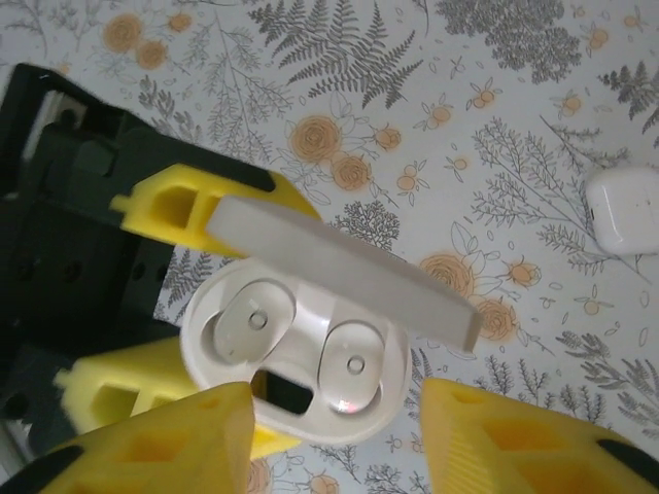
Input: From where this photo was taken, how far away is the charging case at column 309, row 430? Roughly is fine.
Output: Depth: 100 millimeters.
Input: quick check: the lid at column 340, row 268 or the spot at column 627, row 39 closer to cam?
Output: That would be the lid at column 340, row 268.
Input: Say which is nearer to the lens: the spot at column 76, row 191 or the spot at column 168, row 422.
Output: Should be the spot at column 168, row 422.
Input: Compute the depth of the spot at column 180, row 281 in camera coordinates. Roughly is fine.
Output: Roughly 312 millimeters from the viewpoint.
